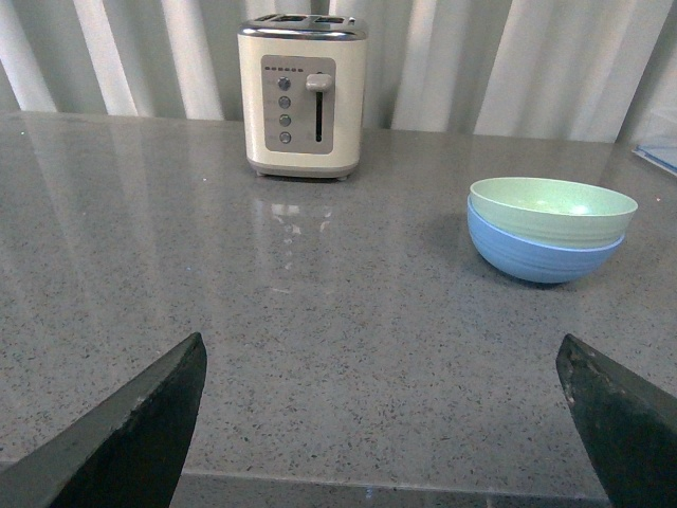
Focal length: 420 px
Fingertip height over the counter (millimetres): 144
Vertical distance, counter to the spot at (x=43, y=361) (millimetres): 0
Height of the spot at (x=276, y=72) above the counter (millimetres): 138
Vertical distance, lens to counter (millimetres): 217
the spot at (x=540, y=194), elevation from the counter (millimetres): 52
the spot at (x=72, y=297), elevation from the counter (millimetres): 0
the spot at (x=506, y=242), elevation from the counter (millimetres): 47
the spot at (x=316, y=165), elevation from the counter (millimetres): 31
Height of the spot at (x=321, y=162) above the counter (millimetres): 35
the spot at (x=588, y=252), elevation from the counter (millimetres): 52
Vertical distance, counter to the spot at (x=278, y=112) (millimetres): 94
